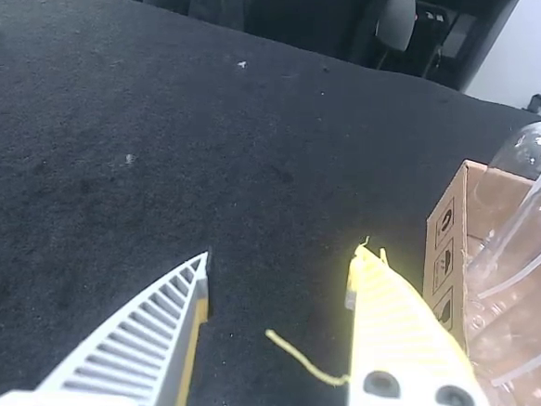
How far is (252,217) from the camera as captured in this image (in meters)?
0.273

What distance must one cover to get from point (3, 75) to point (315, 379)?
332 mm

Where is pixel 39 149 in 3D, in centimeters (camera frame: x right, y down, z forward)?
(-15.9, -3.7, 28.7)

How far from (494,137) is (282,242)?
237 mm

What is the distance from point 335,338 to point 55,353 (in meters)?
0.137

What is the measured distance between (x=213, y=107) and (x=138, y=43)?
0.404 ft

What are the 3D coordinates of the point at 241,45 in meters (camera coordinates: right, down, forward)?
(-0.030, -0.163, 0.433)

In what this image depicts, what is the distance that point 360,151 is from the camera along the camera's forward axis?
337mm

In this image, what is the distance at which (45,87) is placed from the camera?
0.335m

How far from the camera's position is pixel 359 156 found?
0.333 metres

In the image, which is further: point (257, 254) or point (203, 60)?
point (203, 60)

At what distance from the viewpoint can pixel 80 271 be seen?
0.747ft

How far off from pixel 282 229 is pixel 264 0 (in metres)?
0.379

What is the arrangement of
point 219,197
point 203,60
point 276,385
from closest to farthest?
1. point 276,385
2. point 219,197
3. point 203,60

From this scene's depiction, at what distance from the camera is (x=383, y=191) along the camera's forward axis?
0.309 meters

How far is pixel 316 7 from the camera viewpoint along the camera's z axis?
54.3 cm

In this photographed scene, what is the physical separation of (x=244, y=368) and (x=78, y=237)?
121 millimetres

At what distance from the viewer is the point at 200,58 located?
40.4 cm

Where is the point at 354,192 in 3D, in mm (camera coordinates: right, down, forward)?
(60, -7, 304)

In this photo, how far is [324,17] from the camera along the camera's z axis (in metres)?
0.552

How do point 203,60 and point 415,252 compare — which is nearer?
point 415,252

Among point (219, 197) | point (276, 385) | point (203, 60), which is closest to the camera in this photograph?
point (276, 385)

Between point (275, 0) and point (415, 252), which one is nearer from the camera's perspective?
point (415, 252)
